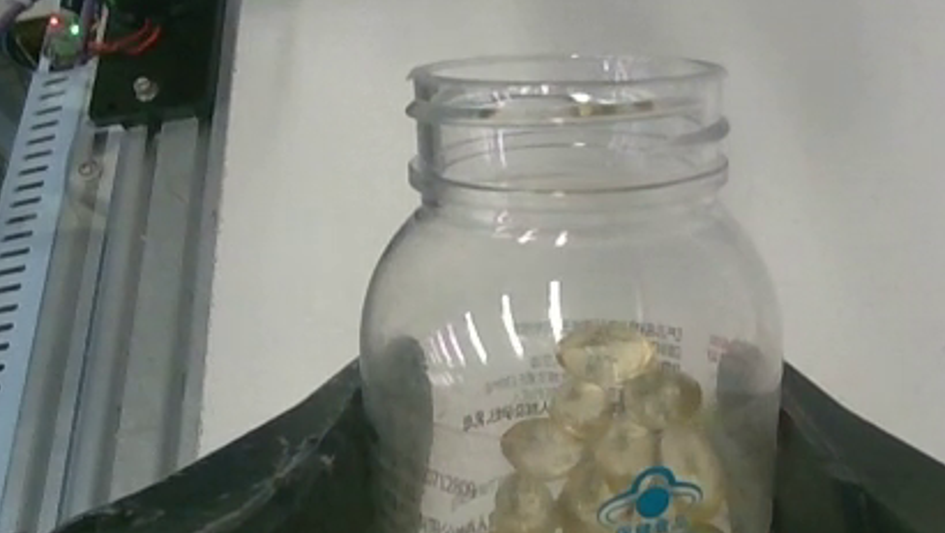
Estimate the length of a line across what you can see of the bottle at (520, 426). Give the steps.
Physical size ≈ 4.8 cm
Edges: (374, 426), (775, 426)
Size in pixels = 775 - 374 = 401 px
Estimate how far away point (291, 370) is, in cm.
41.5
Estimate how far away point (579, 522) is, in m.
0.092
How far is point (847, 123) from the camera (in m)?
0.462
